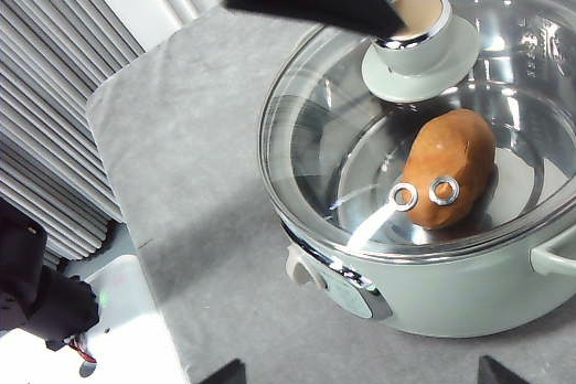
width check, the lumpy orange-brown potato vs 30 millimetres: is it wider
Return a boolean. True
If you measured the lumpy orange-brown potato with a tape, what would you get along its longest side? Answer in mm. 88 millimetres
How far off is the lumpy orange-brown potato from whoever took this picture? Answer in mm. 337 millimetres
